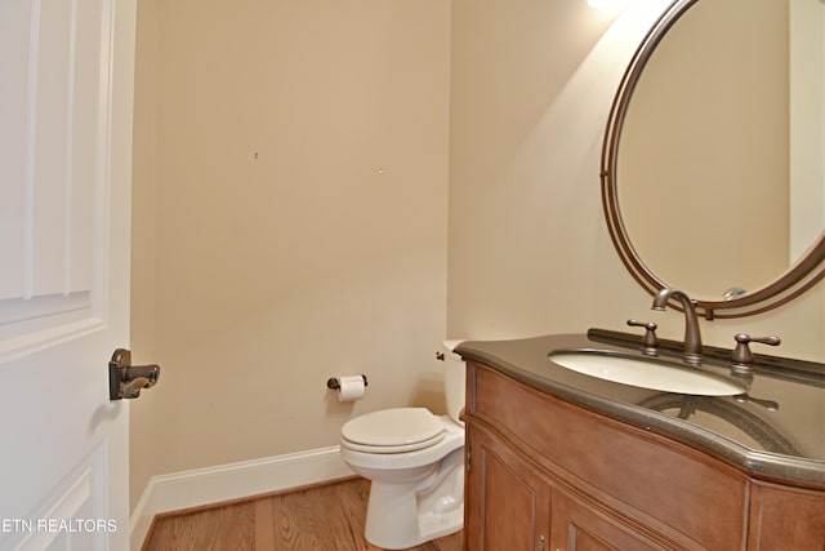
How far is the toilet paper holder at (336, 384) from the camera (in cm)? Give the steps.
Edge pixels: (326, 384), (367, 380)
Real span: about 21.9 cm
Apparent span = sqrt((367 - 326)^2 + (384 - 380)^2) = 41 px
Focal length: about 390 px
Depth = focal length * real span / apparent span = 390 * 21.9 / 41 = 208.3 cm
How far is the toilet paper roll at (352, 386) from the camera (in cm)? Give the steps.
Edge pixels: (338, 390), (365, 390)
Real span: about 14.6 cm
Apparent span = 365 - 338 = 27 px
Depth = focal length * real span / apparent span = 390 * 14.6 / 27 = 210.9 cm
